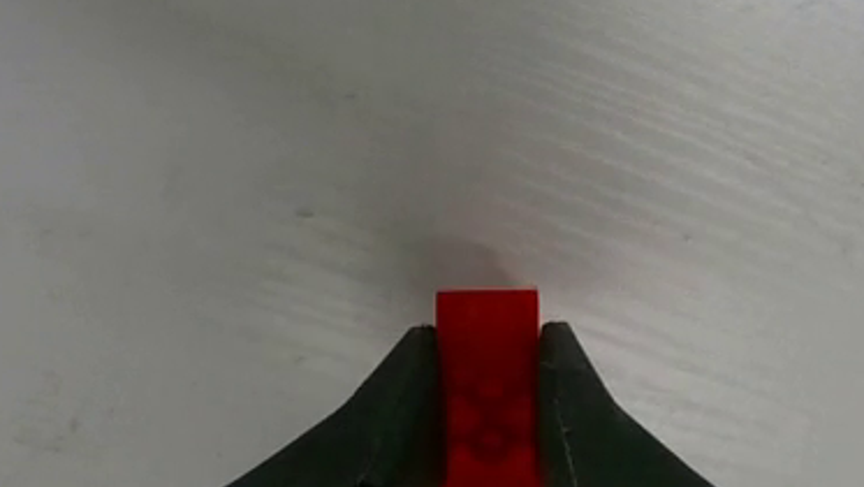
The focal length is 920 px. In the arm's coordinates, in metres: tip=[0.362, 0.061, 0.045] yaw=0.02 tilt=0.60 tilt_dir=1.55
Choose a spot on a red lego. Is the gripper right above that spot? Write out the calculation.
Red lego: pixel (487, 388)
Spot straight below the gripper: (493, 343)
Offset right in the image ≈ -0.001 m
Offset up in the image ≈ -0.007 m
Image right, in the arm's axes = (cos(yaw), sin(yaw)) = (cos(0.02), sin(0.02)) = (1.000, 0.020)
Image up, in the arm's axes = (-sin(yaw), cos(yaw)) = (-0.020, 1.000)
Move = offset right × image right + offset up × image up = -0.001 × (1.000, 0.020) + (-0.007) × (-0.020, 1.000) = (-0.001, -0.007) m
New position = tip + move = (0.362, 0.061) + (-0.001, -0.007) = (0.361, 0.054) m
Distance to move = √((-0.001)² + (-0.007)²) = 0.007 m
Lined up (within 0.02 m)? 0.007 < 0.02, so yes
